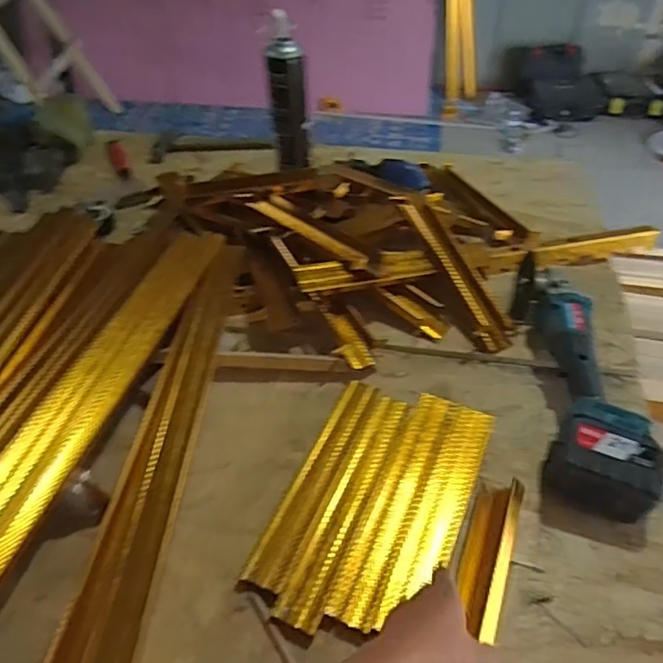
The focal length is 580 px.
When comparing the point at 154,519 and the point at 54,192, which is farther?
the point at 54,192

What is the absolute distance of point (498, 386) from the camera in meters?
0.798

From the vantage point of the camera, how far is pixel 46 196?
1169mm

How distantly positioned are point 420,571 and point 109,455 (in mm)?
415

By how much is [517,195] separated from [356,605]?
2.749ft

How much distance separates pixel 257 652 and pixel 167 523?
0.165m

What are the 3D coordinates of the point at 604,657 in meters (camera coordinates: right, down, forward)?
(0.270, 0.322, 0.570)

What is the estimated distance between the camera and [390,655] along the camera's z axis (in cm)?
44.4

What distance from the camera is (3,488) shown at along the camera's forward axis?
600 mm

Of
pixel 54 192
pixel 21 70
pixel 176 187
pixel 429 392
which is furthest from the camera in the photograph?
pixel 21 70

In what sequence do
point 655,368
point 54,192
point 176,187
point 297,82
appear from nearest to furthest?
point 297,82, point 176,187, point 54,192, point 655,368

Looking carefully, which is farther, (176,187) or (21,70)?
(21,70)

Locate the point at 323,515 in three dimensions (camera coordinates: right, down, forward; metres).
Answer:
(-0.009, 0.211, 0.665)

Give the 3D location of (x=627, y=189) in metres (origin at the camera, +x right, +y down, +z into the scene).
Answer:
(1.205, -0.577, 2.335)

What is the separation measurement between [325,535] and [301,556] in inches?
1.40

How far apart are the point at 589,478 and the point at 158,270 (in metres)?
0.644

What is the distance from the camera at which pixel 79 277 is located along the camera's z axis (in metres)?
0.921

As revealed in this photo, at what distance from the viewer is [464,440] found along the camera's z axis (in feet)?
2.370

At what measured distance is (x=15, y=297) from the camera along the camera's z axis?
85.5cm

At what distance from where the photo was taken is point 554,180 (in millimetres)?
1176

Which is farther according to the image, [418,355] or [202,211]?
[202,211]

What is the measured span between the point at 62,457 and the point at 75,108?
86.3 centimetres

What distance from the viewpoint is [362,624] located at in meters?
0.584
